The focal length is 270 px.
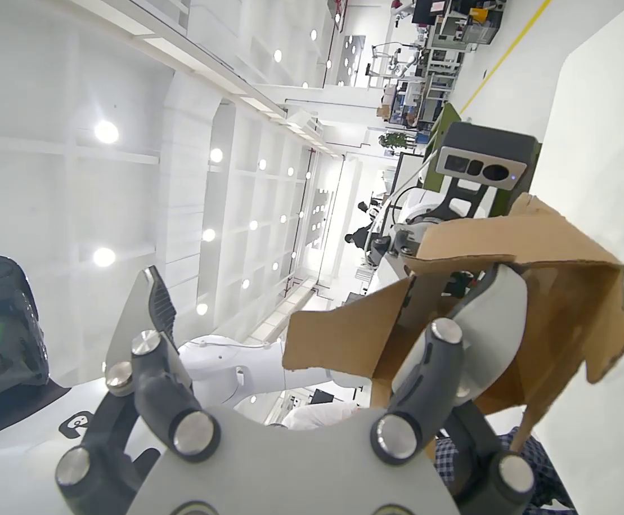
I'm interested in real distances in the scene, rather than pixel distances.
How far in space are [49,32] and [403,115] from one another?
16.812 ft

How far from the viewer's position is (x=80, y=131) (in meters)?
3.079

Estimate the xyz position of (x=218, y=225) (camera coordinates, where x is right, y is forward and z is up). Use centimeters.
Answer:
(-179.5, 505.6, 59.7)

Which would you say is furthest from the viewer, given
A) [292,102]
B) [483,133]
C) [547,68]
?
[292,102]

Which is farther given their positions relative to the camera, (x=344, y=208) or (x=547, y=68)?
(x=344, y=208)

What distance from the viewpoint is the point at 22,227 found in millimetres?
2834

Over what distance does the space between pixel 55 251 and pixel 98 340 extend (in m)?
1.511

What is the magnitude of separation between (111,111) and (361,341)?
4.581 metres

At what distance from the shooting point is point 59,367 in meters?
3.521

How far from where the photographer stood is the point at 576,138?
1.258 feet

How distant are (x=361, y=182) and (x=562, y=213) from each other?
20.593ft

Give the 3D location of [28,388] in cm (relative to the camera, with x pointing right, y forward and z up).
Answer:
(-39.6, 34.2, -18.5)

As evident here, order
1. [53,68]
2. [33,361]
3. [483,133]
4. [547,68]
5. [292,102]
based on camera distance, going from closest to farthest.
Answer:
[483,133]
[33,361]
[547,68]
[53,68]
[292,102]

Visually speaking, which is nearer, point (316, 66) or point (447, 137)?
point (447, 137)

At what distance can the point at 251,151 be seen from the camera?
17.788 feet

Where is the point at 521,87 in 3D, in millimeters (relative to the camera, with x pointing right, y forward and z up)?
(1646, 1969, 1332)

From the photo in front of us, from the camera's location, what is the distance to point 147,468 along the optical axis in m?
0.264

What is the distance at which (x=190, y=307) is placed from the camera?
481.9 centimetres

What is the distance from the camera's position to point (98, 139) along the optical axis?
327.4cm

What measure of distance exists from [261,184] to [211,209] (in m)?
1.399

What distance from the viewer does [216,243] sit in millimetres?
5141

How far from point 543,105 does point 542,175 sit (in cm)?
176.0

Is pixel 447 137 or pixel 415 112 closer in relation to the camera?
pixel 447 137
